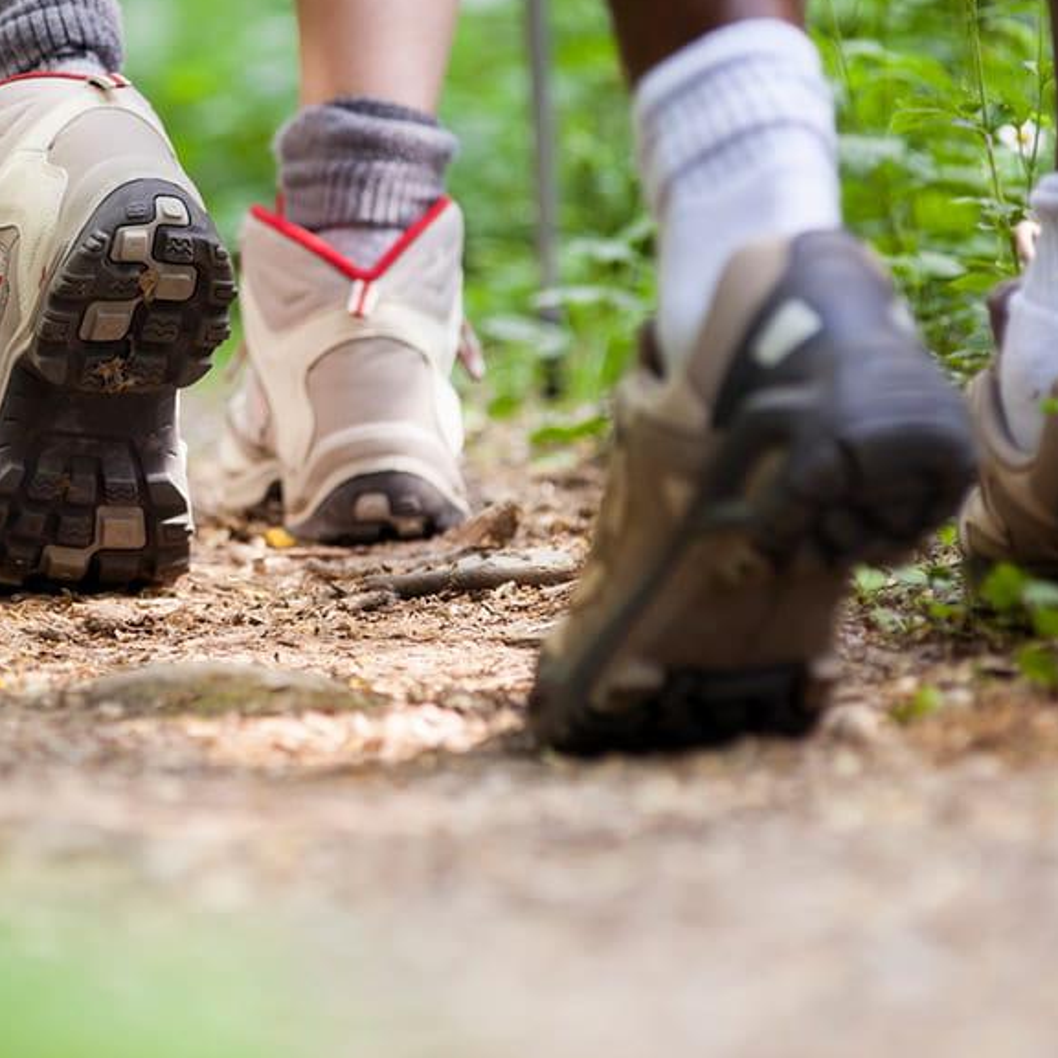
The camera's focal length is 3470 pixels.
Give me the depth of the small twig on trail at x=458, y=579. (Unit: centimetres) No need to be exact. The small twig on trail at x=458, y=579 sits about 156 centimetres away.
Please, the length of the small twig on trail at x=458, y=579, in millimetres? I'd put the small twig on trail at x=458, y=579 at 113 millimetres.
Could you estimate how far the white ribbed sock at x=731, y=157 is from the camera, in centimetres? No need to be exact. 121 centimetres, roughly.
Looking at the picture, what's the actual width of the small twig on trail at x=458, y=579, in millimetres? I'd put it at 15 millimetres.
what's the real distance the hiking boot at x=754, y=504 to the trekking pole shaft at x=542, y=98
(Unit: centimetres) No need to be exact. Around 110 centimetres.
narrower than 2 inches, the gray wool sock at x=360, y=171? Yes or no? No
